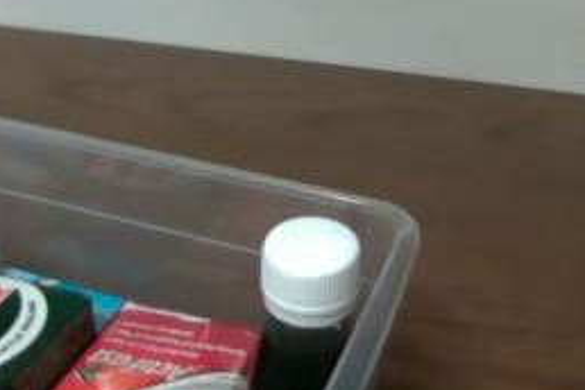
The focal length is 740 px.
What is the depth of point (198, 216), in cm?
30.1
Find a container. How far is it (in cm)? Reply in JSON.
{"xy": [128, 221], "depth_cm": 30.9}
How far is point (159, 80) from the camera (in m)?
0.57
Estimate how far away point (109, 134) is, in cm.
49.0
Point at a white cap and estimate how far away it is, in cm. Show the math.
Position in the image: (314, 248)
Edge pixels: (310, 218), (310, 327)
Size in the image = 327 - 218 = 109 px
Real size ≈ 3.3 cm
Distance from the camera = focal length · real size / size in the image = 740 · 3.3 / 109 = 22.4 cm
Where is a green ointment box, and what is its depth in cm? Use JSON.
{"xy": [7, 327], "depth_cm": 26.1}
